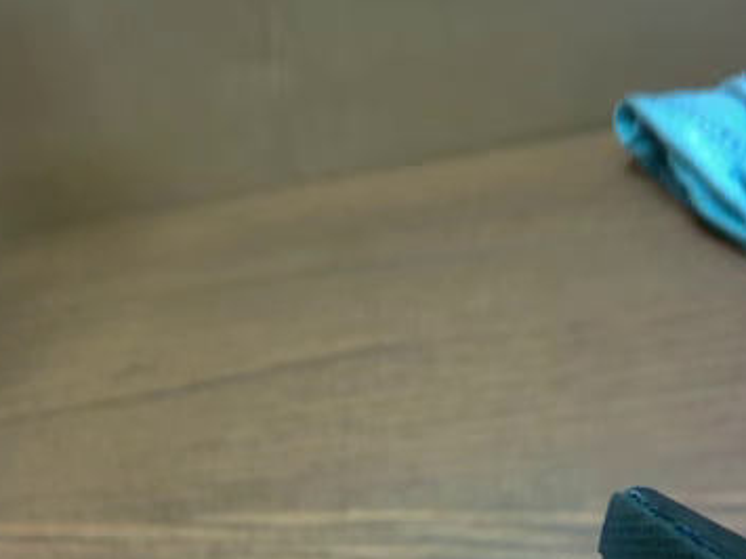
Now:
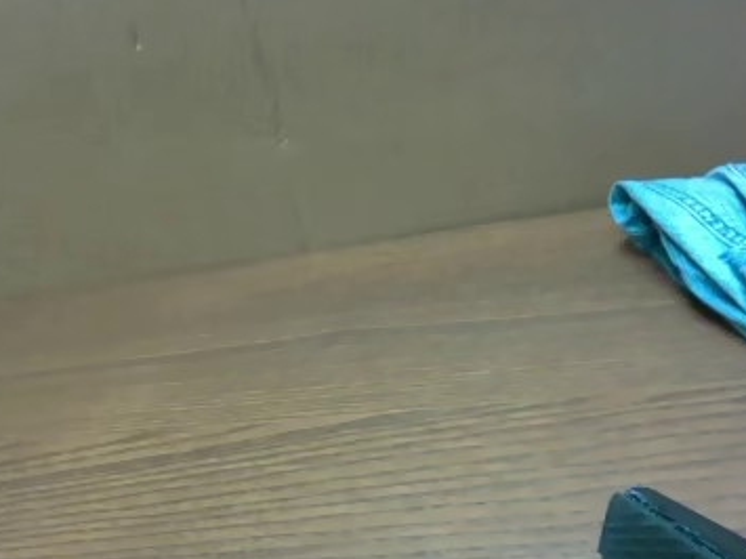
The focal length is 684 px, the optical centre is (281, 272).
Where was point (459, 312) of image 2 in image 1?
[457, 238]
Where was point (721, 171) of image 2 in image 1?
[732, 84]
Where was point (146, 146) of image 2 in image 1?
[130, 74]
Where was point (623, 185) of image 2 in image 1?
[629, 103]
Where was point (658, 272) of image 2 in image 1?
[663, 192]
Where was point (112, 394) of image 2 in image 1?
[103, 330]
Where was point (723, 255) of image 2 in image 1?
[734, 171]
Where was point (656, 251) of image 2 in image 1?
[662, 170]
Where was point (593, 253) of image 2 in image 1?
[596, 175]
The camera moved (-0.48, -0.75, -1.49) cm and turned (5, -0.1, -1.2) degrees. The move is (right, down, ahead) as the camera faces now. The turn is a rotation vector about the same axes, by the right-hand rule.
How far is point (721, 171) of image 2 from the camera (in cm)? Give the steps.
Same point in image 1: (732, 84)
Lens distortion: small
With the camera's turn undone = (732, 84) rotated by (-5, 0.1, 1.2) degrees = (728, 156)
Parallax in y = 156 - 171 = -15 px
Pixels from centre = 156 - 272 = -116 px
Depth = (focal length * move down - pixels from centre * move ahead) / parallax = (684 * (-0.75) - (-116) * (-1.49)) / (-15) = (-513 - 172.84) / (-15) = -685.84 / (-15) = 45.7 cm
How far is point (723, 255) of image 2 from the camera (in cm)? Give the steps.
Same point in image 1: (734, 171)
Lens distortion: small
With the camera's turn undone = (734, 171) rotated by (-5, 0.1, 1.2) degrees = (733, 241)
Parallax in y = 241 - 255 = -14 px
Pixels from centre = 241 - 272 = -31 px
Depth = (focal length * move down - pixels from centre * move ahead) / parallax = (684 * (-0.75) - (-31) * (-1.49)) / (-14) = (-513 - 46.19) / (-14) = -559.19 / (-14) = 39.9 cm
